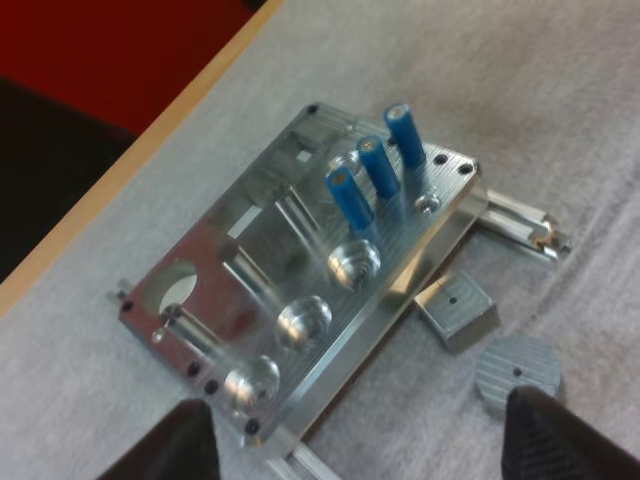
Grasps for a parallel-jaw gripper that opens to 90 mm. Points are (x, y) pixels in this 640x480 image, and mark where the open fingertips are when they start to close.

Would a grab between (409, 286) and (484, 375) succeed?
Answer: No

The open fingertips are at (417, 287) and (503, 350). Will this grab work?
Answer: No

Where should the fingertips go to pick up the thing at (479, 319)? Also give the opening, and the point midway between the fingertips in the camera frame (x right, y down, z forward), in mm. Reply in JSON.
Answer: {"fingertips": [[424, 363], [489, 272]], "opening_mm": 79, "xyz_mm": [86, 45, 419]}

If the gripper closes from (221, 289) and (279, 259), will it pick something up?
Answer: Yes

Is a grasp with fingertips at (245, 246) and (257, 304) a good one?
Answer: Yes

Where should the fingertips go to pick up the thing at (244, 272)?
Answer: [[228, 294], [270, 256]]

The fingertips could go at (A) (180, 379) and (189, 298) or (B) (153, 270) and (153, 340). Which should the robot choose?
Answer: A

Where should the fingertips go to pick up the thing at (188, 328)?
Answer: [[175, 357], [213, 312]]

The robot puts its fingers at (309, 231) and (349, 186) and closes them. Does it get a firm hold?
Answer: No

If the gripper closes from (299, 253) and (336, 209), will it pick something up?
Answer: No

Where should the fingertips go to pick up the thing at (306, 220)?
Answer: [[277, 241], [316, 196]]

